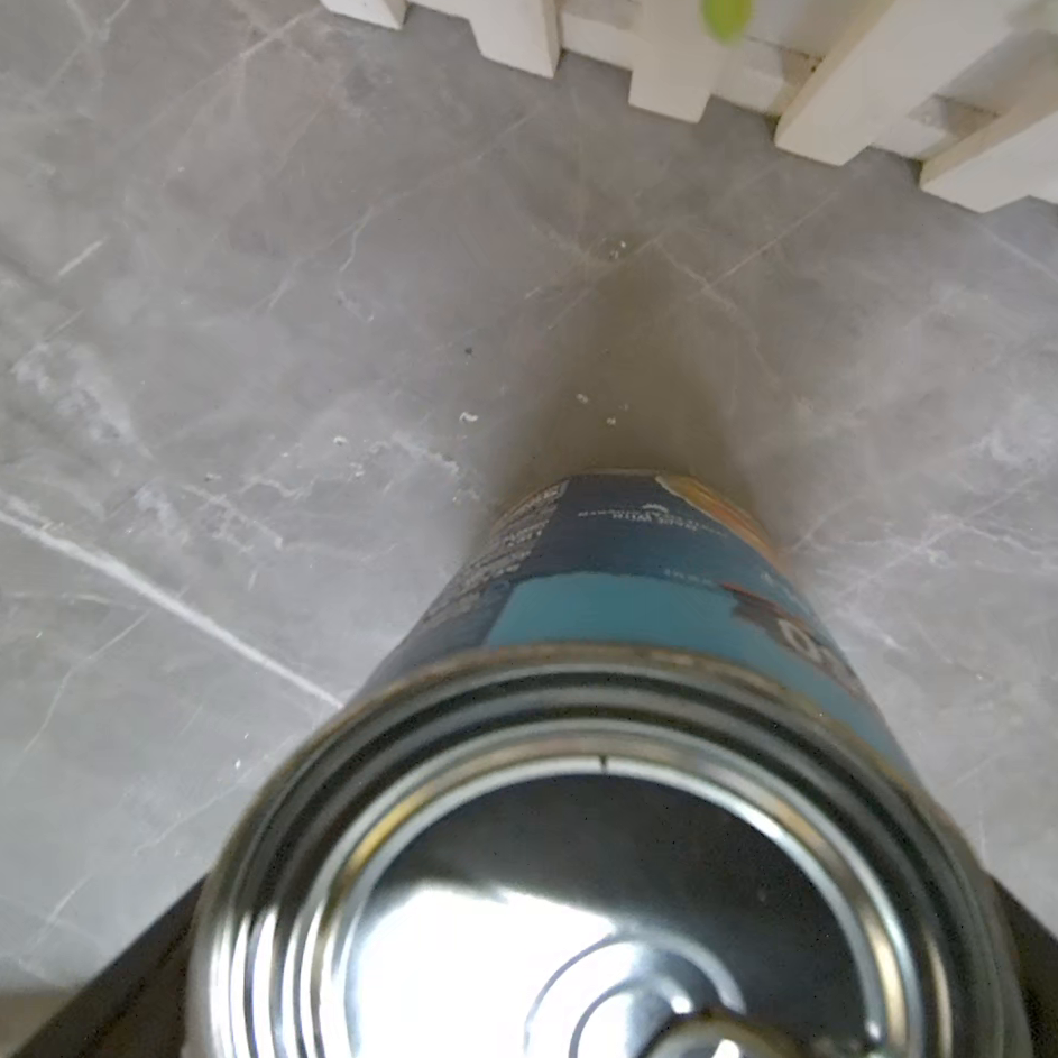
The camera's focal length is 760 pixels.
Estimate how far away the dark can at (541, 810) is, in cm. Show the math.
Physical size ≈ 6.1 cm
Edges: (249, 810), (938, 810)
Size in the image = 938 - 249 = 689 px
Depth = focal length × physical size / size in the image = 760 × 6.1 / 689 = 6.7 cm
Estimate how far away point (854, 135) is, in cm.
16.3
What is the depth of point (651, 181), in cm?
18.7
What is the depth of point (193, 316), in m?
0.192
